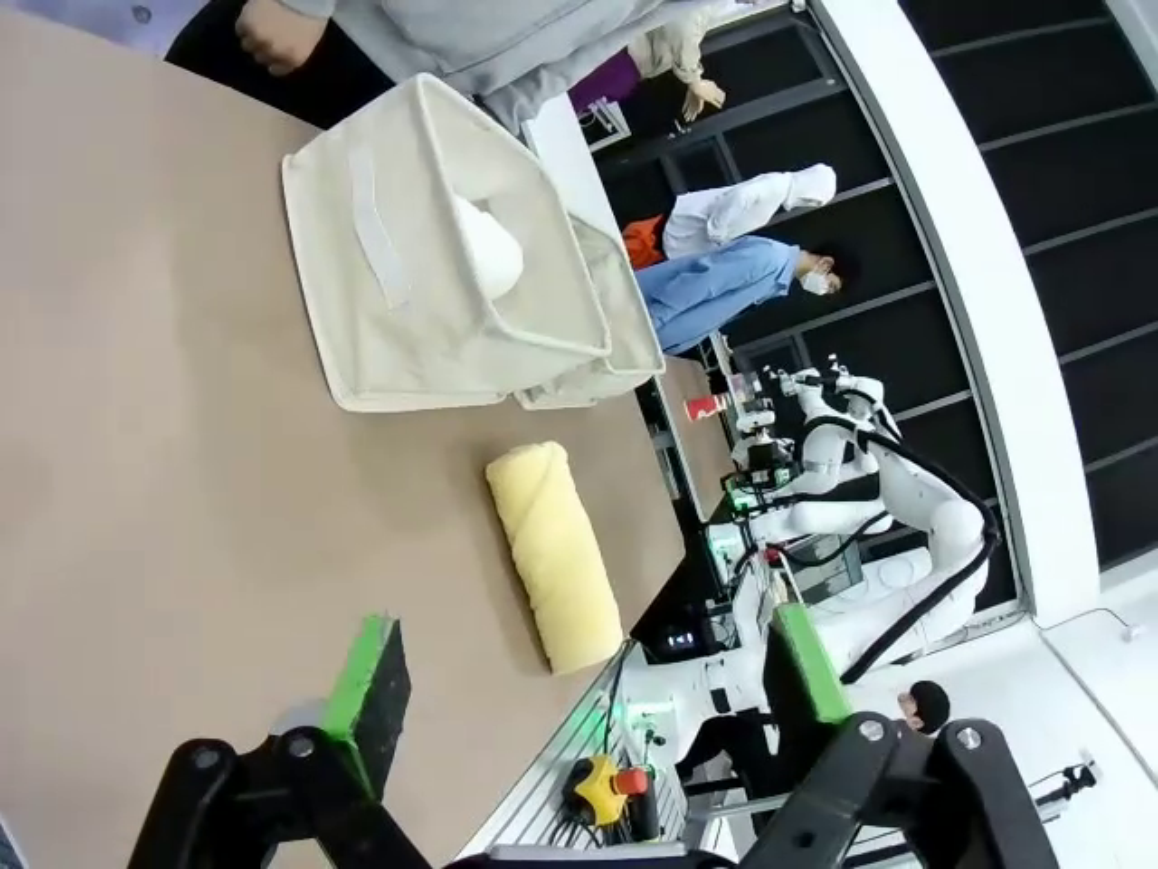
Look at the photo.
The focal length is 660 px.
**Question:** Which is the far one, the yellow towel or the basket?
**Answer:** It would be the yellow towel.

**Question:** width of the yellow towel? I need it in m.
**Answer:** Around 0.078 meters, I'd say.

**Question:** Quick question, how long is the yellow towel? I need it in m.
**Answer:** Somewhere around 0.210 meters.

